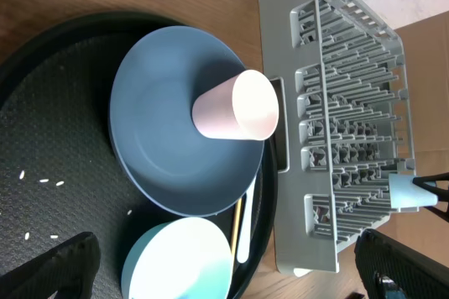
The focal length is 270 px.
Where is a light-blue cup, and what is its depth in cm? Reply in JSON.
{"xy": [179, 259], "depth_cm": 30.6}
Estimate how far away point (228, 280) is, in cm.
30.1
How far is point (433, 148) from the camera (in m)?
0.820
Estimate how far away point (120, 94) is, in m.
0.262
